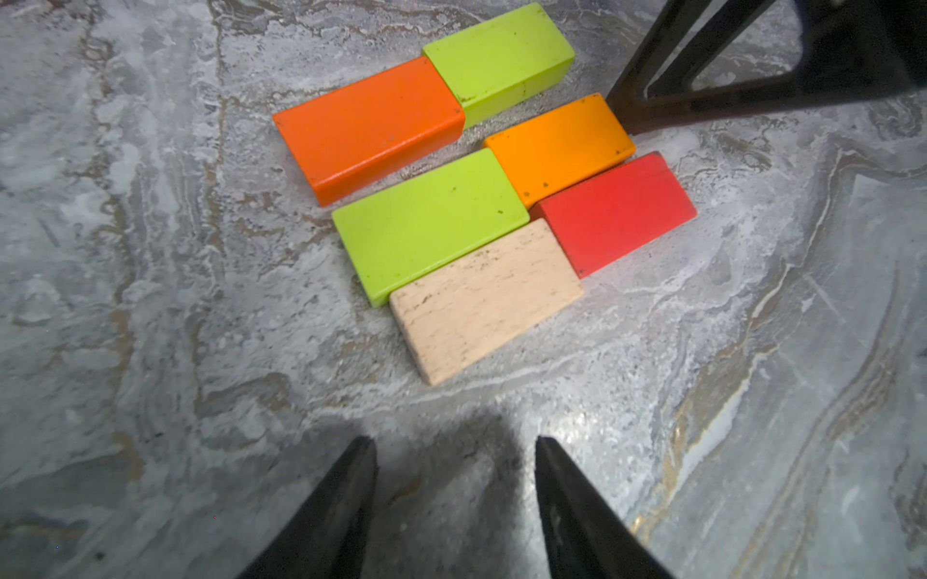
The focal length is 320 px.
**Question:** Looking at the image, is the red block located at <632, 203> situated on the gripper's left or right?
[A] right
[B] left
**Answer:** A

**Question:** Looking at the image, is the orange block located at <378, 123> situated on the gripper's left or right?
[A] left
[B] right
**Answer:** A

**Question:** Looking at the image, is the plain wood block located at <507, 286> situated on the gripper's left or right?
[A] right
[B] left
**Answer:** A

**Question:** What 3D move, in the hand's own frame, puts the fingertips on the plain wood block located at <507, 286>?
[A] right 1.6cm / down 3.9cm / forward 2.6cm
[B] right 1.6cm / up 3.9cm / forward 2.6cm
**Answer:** B

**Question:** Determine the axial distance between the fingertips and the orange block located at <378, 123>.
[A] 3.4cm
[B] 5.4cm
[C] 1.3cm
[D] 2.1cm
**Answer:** B

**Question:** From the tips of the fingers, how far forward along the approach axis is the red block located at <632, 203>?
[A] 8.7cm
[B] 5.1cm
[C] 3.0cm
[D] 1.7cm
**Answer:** B

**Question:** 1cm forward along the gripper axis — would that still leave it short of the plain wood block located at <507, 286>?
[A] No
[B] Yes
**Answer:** B

